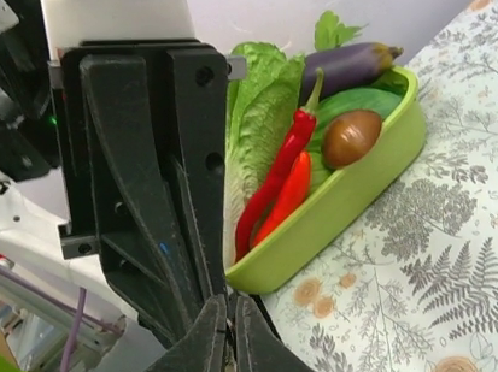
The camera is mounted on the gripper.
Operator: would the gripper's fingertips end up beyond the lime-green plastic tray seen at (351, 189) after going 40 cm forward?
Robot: yes
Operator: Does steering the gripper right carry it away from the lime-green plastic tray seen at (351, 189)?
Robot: no
